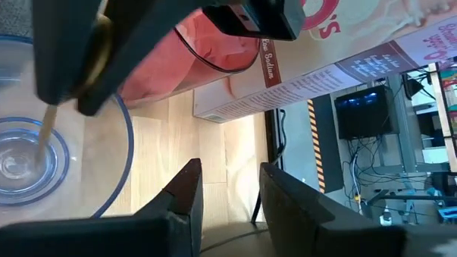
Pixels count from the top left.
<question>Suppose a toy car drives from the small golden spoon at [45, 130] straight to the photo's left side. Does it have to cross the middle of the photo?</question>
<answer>no</answer>
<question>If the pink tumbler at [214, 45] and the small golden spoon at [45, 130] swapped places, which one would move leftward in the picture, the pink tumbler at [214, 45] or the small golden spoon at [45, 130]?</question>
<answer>the pink tumbler</answer>
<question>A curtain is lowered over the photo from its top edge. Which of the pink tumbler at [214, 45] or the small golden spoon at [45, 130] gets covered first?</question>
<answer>the pink tumbler</answer>
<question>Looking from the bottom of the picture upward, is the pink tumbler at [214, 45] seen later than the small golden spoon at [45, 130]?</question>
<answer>yes</answer>
